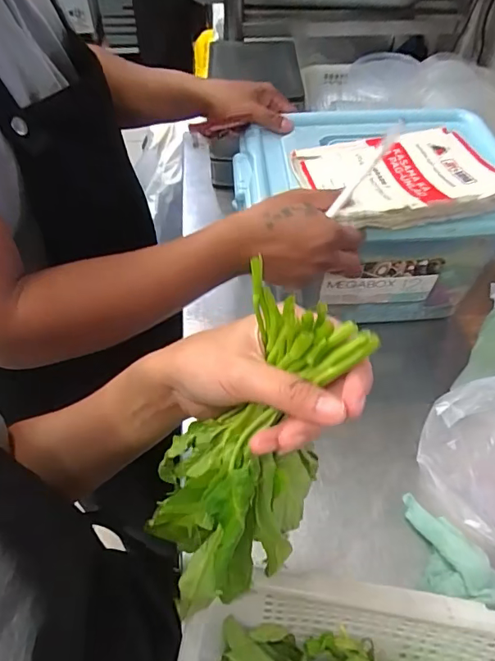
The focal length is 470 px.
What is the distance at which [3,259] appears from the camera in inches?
14.55

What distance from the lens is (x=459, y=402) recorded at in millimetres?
289

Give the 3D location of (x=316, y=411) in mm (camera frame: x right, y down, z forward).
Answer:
(32, 38, 219)

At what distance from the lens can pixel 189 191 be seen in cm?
87.4

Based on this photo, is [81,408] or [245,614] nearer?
[81,408]

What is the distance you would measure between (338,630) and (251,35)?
3.123ft

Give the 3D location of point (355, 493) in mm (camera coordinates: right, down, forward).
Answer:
(121, 183, 529)

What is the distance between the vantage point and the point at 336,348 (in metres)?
0.220

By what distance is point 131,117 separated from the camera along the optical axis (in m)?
0.645

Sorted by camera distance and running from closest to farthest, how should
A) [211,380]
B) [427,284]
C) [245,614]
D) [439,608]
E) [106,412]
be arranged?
[211,380], [106,412], [439,608], [245,614], [427,284]

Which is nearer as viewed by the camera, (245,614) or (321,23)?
(245,614)

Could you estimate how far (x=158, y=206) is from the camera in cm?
104.8

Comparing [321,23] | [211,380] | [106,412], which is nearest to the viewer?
[211,380]

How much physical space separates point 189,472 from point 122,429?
2.48 inches

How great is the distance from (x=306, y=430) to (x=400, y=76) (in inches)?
32.81

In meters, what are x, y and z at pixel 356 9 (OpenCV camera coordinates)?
(0.213, -0.626, 0.918)

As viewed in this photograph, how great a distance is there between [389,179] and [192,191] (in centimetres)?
46.7

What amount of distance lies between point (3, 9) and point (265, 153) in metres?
0.320

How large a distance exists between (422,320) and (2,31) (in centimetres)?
57.8

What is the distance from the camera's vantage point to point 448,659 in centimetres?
39.7

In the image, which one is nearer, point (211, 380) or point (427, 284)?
point (211, 380)

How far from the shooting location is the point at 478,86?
80.9 cm

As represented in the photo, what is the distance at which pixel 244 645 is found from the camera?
38.9cm
